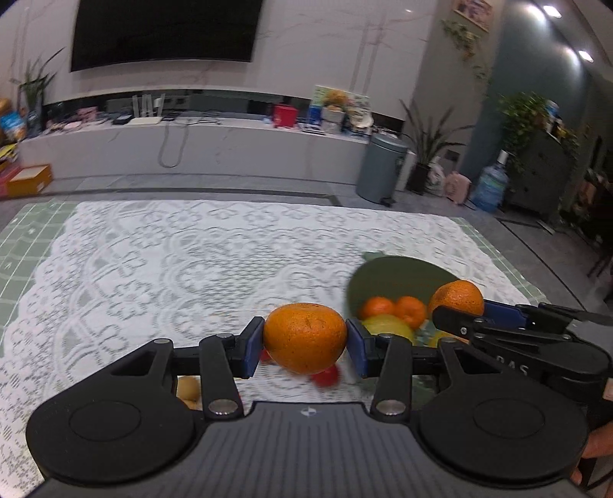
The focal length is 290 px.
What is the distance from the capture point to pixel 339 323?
5.32 inches

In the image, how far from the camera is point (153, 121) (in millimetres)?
1379

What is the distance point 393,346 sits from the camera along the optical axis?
0.096m

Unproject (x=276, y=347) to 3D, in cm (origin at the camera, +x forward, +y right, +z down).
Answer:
(13.0, -1.5, 4.3)

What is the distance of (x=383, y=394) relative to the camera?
6.7 centimetres

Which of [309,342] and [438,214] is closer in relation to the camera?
[309,342]

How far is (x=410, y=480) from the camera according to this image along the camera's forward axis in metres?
0.038

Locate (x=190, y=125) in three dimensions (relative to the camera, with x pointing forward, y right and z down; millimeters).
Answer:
(1408, -665, -739)

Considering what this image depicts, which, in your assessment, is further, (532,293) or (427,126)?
(427,126)

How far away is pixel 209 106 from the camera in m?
1.623

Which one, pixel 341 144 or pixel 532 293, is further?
pixel 341 144

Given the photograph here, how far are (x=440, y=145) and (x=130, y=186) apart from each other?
2.072 m

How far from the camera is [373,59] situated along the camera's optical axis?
160.8 centimetres

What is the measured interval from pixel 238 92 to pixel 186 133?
1.562ft

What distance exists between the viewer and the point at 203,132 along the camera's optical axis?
4.760 ft

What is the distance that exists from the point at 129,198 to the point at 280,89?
1.146 metres

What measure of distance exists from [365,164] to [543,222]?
8.970 ft

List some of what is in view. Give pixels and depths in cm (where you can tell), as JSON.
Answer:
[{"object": "white lace cloth", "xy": [161, 268]}, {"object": "plate", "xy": [394, 272], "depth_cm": 35.2}, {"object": "pale yellow fruit", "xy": [188, 388], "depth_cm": 22.2}]
